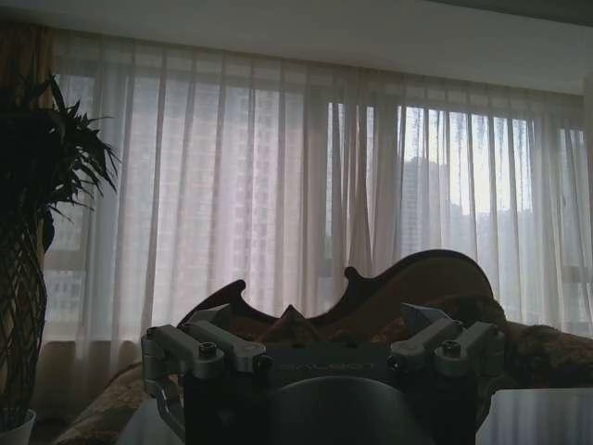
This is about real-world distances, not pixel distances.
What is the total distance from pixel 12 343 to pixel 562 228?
345.8 centimetres

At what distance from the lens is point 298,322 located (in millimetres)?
1477

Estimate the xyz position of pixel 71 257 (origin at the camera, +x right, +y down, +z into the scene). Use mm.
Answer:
(-1355, 186, 2169)

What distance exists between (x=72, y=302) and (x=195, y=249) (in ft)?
2.541

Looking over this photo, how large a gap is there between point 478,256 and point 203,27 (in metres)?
2.317

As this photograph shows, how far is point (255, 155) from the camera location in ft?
7.839

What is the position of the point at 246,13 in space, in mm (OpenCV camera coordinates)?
(-259, -1094, 1857)

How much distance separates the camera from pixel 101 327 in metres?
2.144

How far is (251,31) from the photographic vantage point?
2023 millimetres

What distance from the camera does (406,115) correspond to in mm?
2632

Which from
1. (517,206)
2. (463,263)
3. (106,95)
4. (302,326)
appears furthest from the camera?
(517,206)

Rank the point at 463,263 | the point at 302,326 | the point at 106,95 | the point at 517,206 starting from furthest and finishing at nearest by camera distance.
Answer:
the point at 517,206
the point at 106,95
the point at 463,263
the point at 302,326

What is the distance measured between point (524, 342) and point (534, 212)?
5.096 feet

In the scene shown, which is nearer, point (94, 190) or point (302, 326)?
point (302, 326)

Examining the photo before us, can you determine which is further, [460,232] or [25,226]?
[460,232]

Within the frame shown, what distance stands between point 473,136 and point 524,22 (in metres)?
0.981

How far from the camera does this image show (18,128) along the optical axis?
1355mm

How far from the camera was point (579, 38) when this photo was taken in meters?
1.911

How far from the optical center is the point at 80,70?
88.40 inches

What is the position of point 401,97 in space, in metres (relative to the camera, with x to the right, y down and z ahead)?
(0.758, -0.935, 2.637)

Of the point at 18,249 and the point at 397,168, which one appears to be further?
the point at 397,168

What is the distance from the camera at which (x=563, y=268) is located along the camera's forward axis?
8.946 feet

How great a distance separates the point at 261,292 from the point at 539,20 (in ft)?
6.875
